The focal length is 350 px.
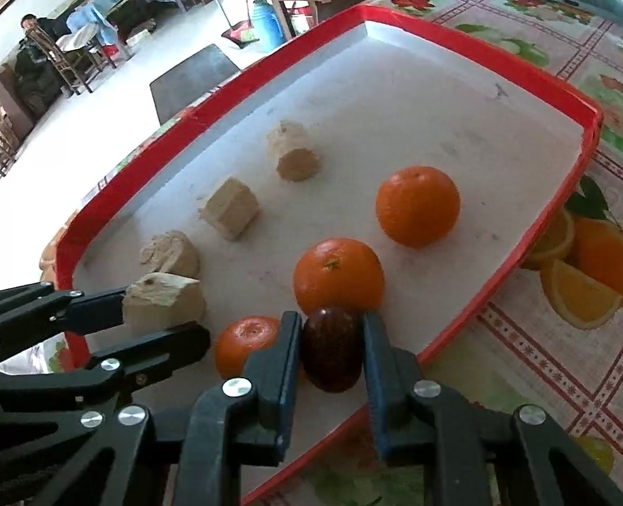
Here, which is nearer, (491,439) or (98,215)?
(491,439)

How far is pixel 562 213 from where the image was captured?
0.138m

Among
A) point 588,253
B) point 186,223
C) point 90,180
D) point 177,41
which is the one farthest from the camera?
point 177,41

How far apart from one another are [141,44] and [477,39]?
3.586m

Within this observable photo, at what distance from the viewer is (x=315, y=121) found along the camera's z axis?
0.673ft

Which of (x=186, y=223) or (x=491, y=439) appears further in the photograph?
(x=186, y=223)

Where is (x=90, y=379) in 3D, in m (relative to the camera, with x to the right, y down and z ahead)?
(-0.072, 0.042, 0.092)

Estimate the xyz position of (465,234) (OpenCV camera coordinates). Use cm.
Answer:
(6.9, -0.8, 14.6)

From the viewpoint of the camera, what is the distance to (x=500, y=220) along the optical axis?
14.4cm

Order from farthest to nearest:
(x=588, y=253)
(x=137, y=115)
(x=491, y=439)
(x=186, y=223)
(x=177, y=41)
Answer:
(x=177, y=41)
(x=137, y=115)
(x=186, y=223)
(x=588, y=253)
(x=491, y=439)

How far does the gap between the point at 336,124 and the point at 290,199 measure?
0.058m

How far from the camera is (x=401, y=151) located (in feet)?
0.580

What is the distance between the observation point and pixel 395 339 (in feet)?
0.444

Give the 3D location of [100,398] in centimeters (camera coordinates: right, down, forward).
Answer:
(-6.9, 4.8, 9.1)

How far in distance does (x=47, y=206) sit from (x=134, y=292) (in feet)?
7.628

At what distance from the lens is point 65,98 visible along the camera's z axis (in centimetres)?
276.2

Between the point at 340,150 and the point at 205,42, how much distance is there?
251.2 centimetres

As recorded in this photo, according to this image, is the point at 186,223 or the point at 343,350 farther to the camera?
the point at 186,223

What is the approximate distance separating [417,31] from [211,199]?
17.9 cm

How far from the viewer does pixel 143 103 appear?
1900 millimetres

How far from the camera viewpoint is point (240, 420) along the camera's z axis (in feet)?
0.235

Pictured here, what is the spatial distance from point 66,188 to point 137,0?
8.118 ft

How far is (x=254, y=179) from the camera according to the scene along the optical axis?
0.645ft
